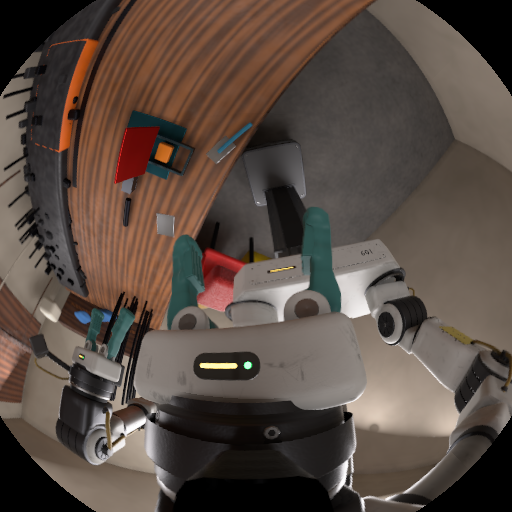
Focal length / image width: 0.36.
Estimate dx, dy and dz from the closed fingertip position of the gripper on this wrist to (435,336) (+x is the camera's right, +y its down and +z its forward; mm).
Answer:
(302, 149, 52)

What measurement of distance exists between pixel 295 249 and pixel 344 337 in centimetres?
75.8

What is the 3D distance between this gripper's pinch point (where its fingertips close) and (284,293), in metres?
0.278

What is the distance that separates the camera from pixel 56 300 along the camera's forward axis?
1196 mm

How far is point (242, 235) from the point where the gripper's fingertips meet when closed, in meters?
1.748

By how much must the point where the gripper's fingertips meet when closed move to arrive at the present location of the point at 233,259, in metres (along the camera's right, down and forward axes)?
(-0.175, 0.044, 1.329)

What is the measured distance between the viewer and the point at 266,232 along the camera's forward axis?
1.837 metres

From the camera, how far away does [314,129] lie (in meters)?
1.129

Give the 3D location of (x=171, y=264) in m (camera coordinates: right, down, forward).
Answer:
(-0.431, 0.043, 0.860)

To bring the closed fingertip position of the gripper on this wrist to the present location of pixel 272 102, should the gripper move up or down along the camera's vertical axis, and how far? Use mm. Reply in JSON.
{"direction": "up", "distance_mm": 440}

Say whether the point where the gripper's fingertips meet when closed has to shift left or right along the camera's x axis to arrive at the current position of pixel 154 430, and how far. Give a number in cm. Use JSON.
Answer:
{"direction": "left", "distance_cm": 1.9}

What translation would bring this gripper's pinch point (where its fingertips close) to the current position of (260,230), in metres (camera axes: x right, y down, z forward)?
(0.050, -0.240, 1.695)

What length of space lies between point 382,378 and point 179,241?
1.925 metres

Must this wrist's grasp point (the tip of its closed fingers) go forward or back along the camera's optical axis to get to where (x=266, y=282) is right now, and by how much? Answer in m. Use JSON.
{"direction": "forward", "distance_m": 0.247}

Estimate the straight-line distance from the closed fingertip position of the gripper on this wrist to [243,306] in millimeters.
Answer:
284

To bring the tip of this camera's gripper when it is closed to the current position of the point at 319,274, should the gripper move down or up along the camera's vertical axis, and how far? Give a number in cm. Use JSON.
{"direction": "down", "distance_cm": 2.4}

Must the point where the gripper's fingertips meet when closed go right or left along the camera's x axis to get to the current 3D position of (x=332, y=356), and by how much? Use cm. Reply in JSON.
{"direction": "right", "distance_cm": 2.4}

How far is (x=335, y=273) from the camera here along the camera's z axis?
343 millimetres

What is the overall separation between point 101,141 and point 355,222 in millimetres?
2142

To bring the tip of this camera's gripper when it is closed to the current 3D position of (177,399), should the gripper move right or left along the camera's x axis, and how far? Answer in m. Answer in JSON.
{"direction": "left", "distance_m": 0.016}
